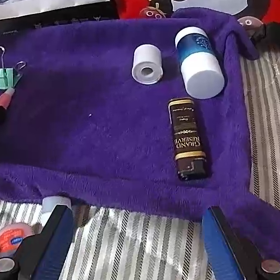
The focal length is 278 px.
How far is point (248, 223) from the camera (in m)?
0.155
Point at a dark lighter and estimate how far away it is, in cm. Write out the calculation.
Location: (189, 141)
Endpoints: (173, 141), (202, 137)
Size in the image = √((202 - 173)² + (141 - 137)²) = 29 px
Actual size ≈ 2.3 cm
Depth = focal length × actual size / size in the image = 278 × 2.3 / 29 = 22.0 cm
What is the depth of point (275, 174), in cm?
20.0
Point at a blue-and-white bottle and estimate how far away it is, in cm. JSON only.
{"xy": [198, 62], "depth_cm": 23.3}
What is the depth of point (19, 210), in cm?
21.7
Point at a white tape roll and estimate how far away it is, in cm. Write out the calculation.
Location: (146, 63)
Endpoints: (132, 64), (161, 64)
Size in the image = 161 - 132 = 29 px
Actual size ≈ 2.8 cm
Depth = focal length × actual size / size in the image = 278 × 2.8 / 29 = 26.8 cm
